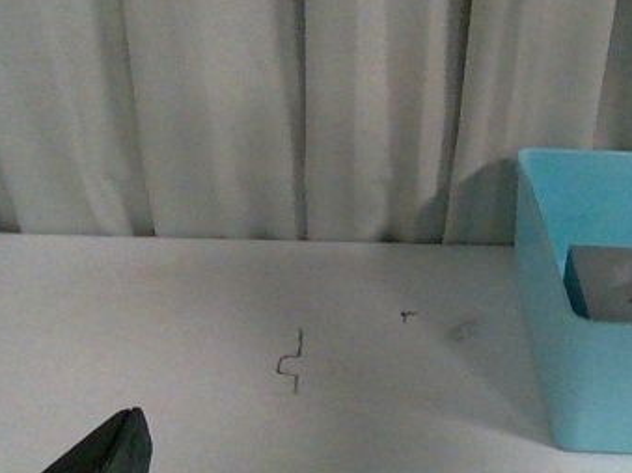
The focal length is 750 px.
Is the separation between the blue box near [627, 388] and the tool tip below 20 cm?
No.

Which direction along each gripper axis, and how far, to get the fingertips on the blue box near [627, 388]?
Right 13.7 cm, down 20.1 cm and forward 24.7 cm.

